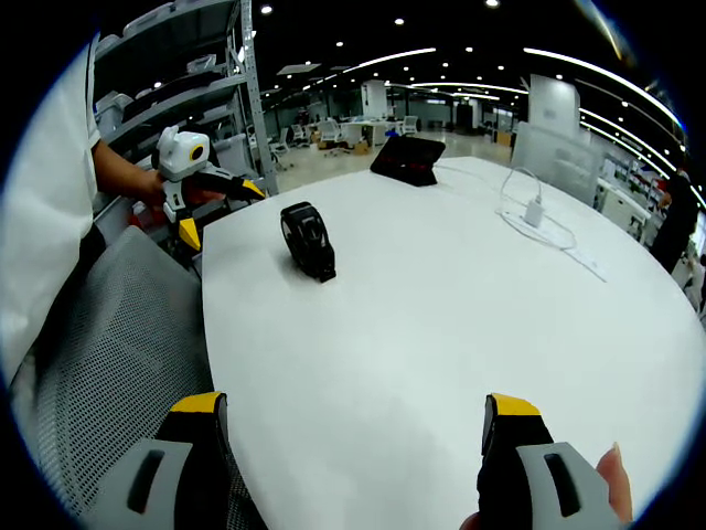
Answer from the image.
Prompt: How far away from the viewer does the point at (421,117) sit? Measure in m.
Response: 4.682

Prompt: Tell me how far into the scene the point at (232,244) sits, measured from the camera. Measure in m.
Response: 0.405

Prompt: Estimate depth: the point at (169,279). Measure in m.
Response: 0.277

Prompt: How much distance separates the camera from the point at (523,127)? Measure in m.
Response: 0.700

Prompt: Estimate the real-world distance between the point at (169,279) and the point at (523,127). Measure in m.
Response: 1.349

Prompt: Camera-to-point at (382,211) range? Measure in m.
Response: 0.401

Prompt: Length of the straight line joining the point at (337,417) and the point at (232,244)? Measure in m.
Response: 0.378

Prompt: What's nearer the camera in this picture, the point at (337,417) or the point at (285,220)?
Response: point at (337,417)

